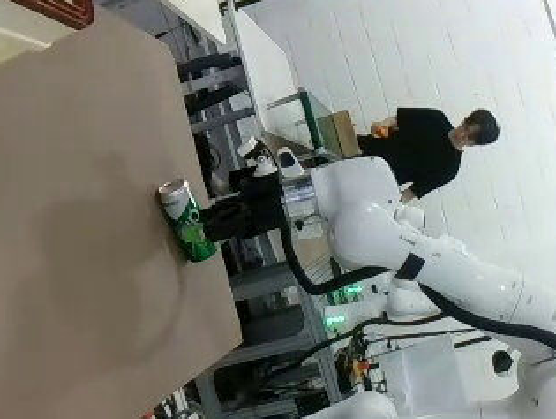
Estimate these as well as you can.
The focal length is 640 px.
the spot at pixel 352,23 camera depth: 3486 mm
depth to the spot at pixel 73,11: 411 mm
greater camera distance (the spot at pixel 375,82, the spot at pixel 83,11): the spot at pixel 375,82
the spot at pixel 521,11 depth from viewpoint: 3236 mm
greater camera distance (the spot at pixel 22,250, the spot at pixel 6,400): the spot at pixel 22,250
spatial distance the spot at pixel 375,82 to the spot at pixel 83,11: 3185 mm
